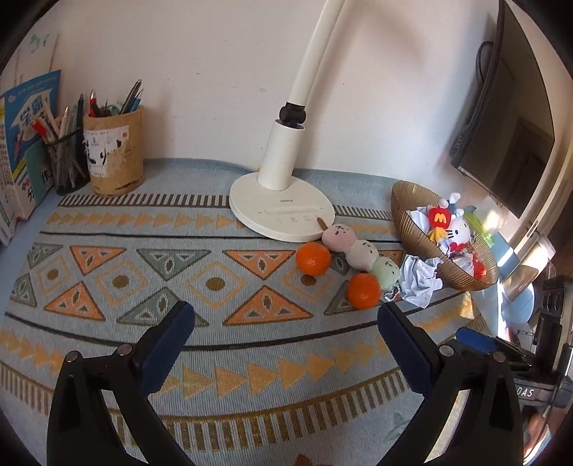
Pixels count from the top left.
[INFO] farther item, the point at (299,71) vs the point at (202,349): The point at (299,71).
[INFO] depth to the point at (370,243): 268 mm.
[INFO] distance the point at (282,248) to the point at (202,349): 152 mm.
